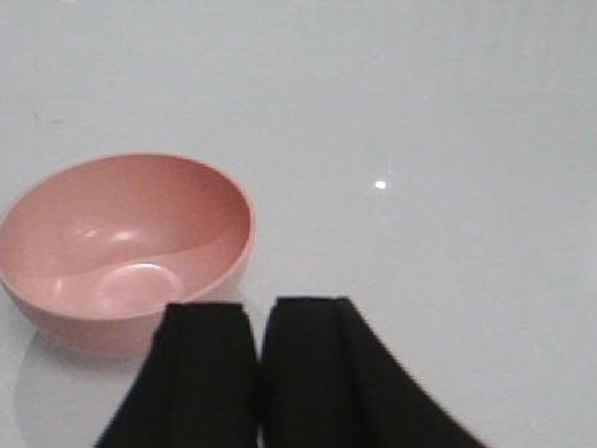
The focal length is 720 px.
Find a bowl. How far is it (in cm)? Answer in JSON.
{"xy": [120, 236], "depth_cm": 42.4}
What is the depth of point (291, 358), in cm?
10.2
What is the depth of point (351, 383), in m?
0.095
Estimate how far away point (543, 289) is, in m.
0.414
